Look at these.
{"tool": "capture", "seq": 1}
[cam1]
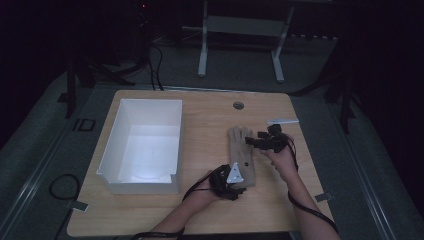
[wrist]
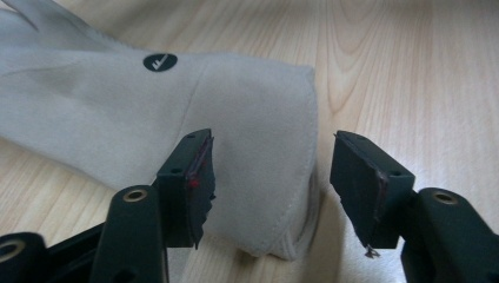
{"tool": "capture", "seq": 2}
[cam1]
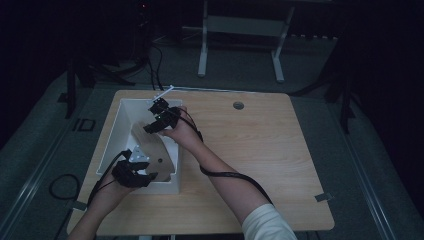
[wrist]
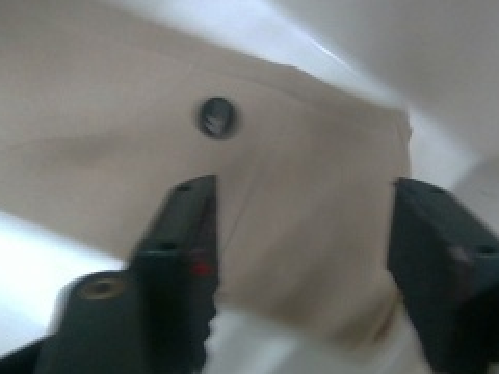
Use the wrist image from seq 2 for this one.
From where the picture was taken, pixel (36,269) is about 16.7 cm away.
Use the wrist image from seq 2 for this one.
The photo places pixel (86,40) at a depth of 20.0 cm.
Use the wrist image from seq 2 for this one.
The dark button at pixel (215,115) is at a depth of 18.5 cm.
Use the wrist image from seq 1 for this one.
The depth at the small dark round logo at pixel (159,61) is 13.9 cm.
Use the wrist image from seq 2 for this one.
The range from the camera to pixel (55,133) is 18.3 cm.
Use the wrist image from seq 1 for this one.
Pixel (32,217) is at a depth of 12.1 cm.
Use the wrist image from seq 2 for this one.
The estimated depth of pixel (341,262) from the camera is 16.5 cm.
